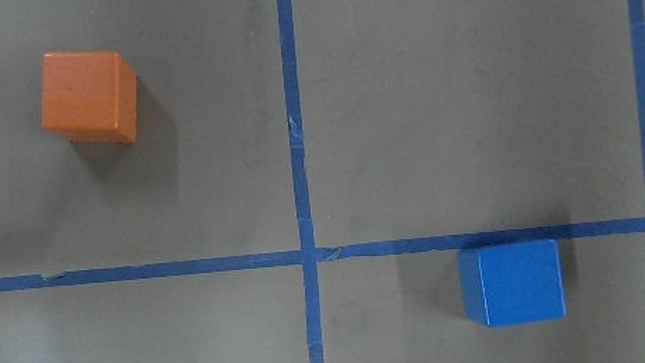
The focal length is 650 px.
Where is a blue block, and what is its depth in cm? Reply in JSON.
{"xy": [510, 280], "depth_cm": 40.3}
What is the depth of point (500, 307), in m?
0.404
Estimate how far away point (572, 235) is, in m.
0.448
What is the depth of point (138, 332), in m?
0.464
